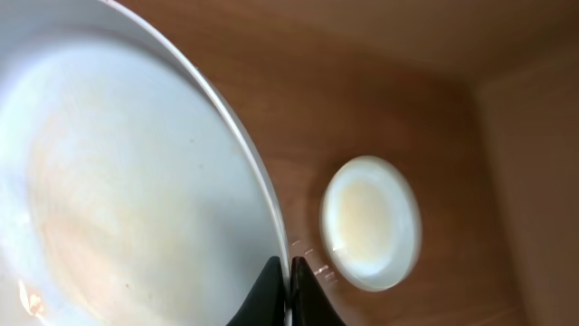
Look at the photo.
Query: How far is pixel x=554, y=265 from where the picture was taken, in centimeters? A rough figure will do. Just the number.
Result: 59
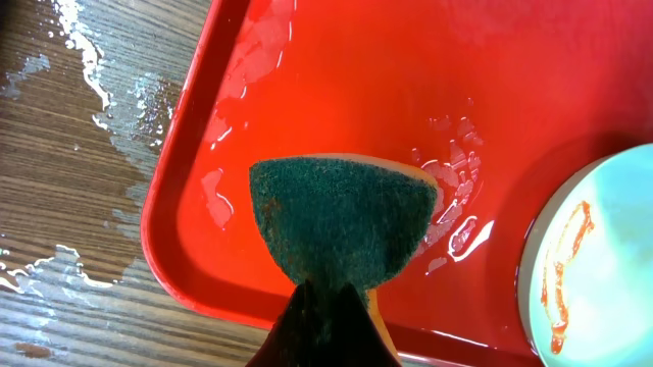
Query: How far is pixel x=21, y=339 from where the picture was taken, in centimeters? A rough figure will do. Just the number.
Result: 17
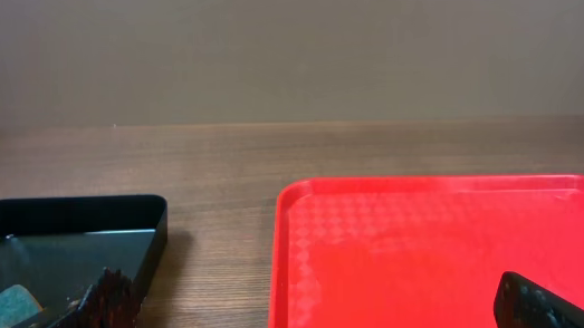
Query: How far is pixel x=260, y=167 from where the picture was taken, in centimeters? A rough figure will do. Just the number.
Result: 49
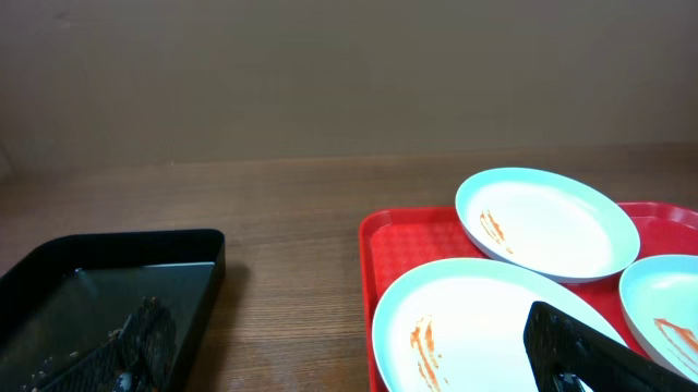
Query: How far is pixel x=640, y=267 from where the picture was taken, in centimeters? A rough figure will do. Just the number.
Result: 33
